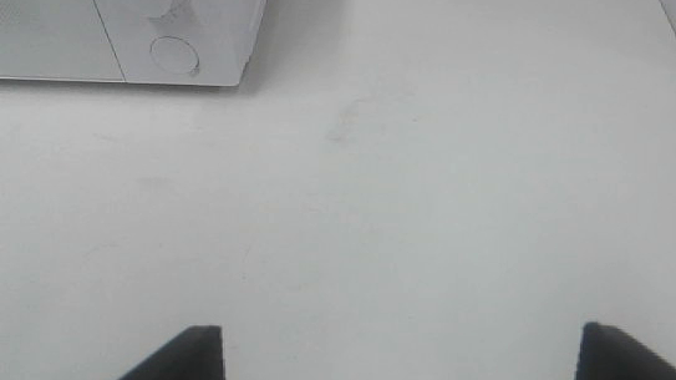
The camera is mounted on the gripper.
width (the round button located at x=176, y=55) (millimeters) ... 36
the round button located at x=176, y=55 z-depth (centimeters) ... 48.8
